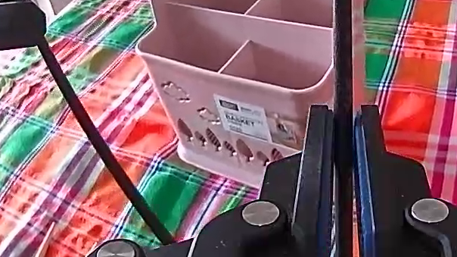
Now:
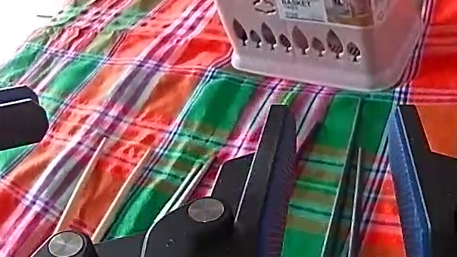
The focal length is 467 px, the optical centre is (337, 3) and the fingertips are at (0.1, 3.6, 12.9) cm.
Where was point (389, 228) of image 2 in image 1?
out of view
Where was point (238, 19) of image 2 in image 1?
[183, 119]
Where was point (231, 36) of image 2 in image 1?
[177, 129]
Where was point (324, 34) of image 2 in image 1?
[268, 150]
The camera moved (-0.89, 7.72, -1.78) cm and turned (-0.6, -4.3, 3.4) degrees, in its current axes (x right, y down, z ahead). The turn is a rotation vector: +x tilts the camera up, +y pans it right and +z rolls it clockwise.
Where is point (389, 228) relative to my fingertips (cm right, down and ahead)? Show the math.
In image 1: out of view, so can't triangulate
Depth by eye ≈ 23.2 cm
Right of the camera ≈ 2.8 cm
Down from the camera ≈ 12.2 cm
Offset = (right, down, depth) - fingertips = (2.8, 12.2, 23.2) - (0.1, 3.6, 12.9) = (2.7, 8.6, 10.3) cm
Would the fingertips close on that exact spot? no
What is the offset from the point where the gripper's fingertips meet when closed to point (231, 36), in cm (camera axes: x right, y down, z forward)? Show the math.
In image 1: (177, 129)
Lens distortion: too large to triangulate
Depth by eye ≈ 37.2 cm
Right of the camera ≈ -8.6 cm
Down from the camera ≈ 2.7 cm
Offset = (right, down, depth) - fingertips = (-8.6, 2.7, 37.2) - (0.1, 3.6, 12.9) = (-8.7, -0.9, 24.3) cm
Would the fingertips close on that exact spot? no
